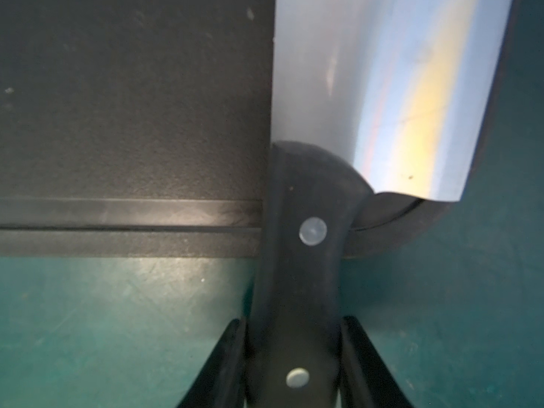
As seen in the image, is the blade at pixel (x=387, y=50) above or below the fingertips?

Above.

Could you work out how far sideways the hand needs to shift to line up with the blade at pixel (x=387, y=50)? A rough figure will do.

2 centimetres to the right.

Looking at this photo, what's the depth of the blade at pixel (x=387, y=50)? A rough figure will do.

Approx. 7 centimetres.

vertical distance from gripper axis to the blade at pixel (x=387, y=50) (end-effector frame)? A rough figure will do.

9 centimetres up.

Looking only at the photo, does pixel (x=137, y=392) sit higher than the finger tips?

No.

